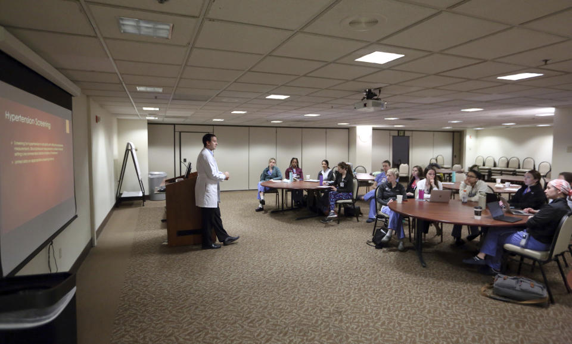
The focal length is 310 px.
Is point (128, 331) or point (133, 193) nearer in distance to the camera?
point (128, 331)

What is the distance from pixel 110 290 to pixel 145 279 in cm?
38

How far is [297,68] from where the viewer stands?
340 cm

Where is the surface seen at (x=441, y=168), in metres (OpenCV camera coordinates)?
(6.93, -0.17, 13.92)

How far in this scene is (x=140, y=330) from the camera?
8.79 ft

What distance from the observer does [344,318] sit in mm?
2881

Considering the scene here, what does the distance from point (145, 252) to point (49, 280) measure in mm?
2999

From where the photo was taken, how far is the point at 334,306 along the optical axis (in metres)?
3.09

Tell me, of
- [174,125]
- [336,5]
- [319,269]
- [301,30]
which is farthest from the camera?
[174,125]

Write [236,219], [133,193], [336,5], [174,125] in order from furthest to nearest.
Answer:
1. [174,125]
2. [133,193]
3. [236,219]
4. [336,5]

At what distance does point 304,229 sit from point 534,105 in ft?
17.4

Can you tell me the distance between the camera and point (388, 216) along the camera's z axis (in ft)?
17.2

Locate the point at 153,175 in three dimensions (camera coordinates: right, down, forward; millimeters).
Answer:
(-4066, 101, 9594)

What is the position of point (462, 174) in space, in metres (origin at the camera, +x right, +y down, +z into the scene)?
(4.72, 0.07, 8.39)

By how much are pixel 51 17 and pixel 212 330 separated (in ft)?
8.53

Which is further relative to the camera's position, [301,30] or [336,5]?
[301,30]

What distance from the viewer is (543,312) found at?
299 centimetres

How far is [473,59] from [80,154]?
4937 millimetres

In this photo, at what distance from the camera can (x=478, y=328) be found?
2.73 m

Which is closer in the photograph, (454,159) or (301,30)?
(301,30)

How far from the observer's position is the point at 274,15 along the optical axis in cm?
202

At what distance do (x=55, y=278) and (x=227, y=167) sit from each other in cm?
959

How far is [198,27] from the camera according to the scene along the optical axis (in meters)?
2.22
